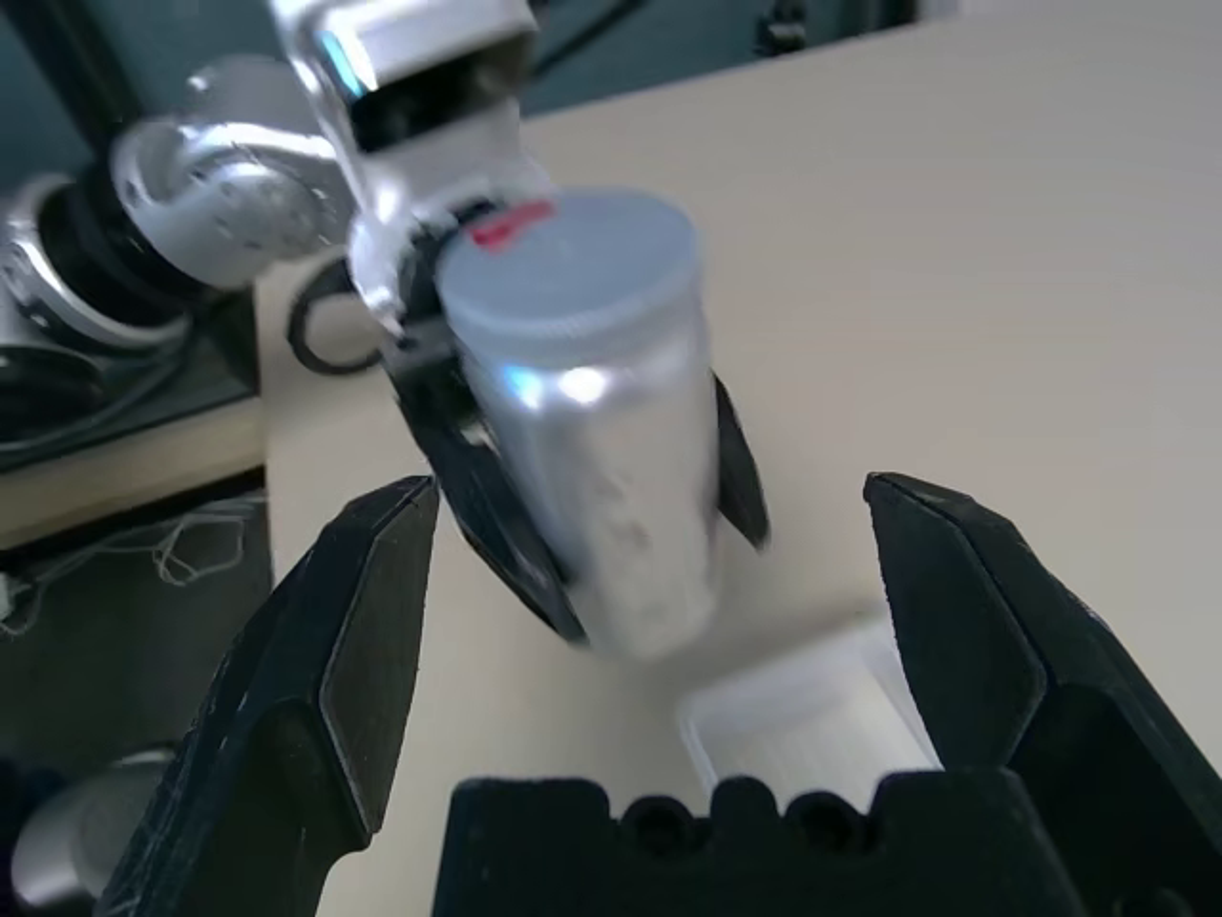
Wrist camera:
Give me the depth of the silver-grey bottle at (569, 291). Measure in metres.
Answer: 0.141 m
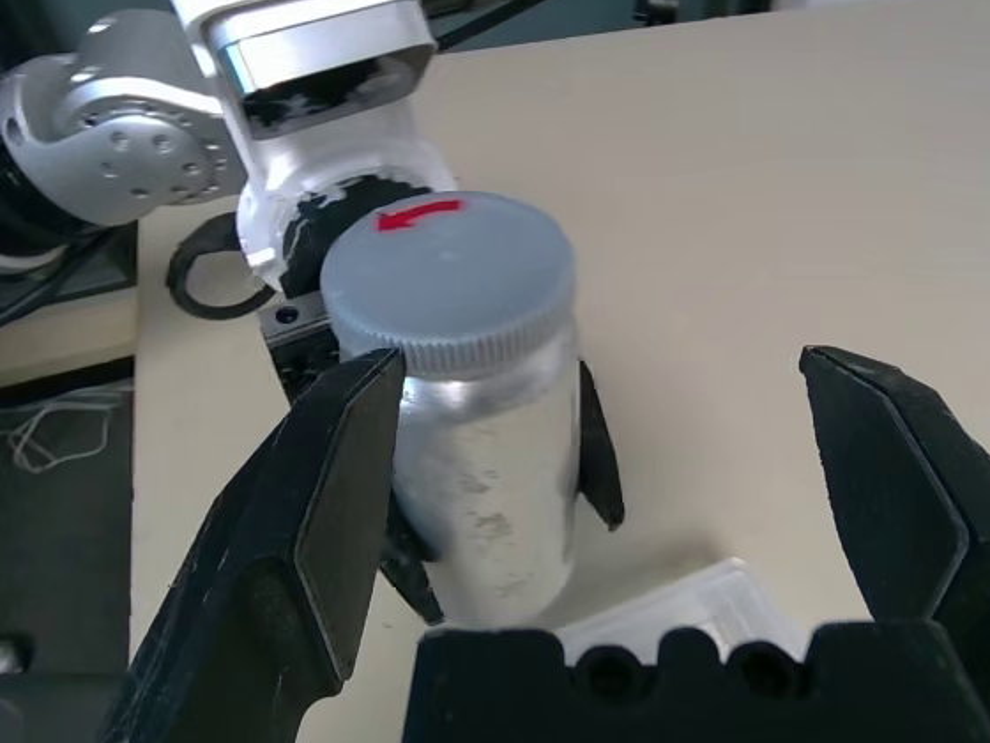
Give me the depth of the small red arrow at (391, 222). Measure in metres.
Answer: 0.153 m
